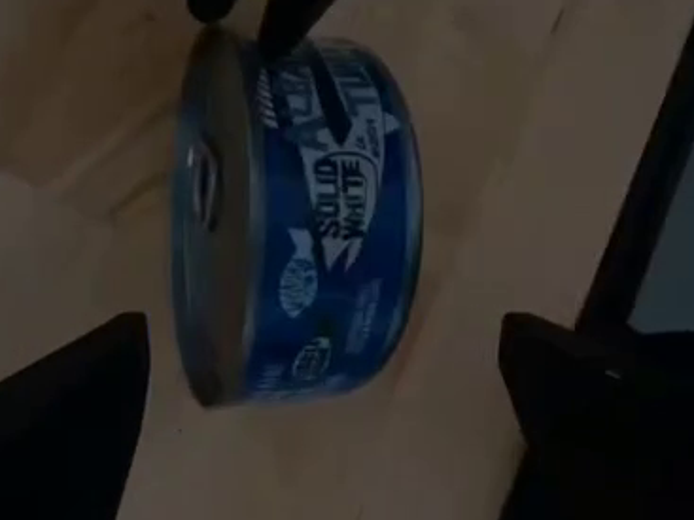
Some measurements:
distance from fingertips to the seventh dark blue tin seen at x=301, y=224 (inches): 0.9
